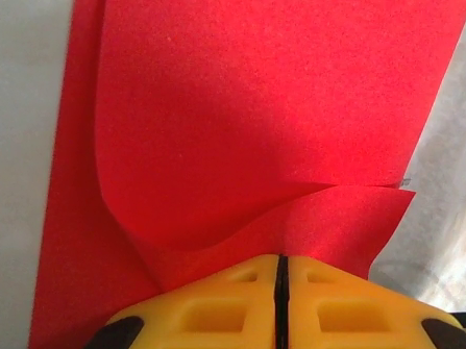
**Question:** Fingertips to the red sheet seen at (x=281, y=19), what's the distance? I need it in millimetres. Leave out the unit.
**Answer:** 57

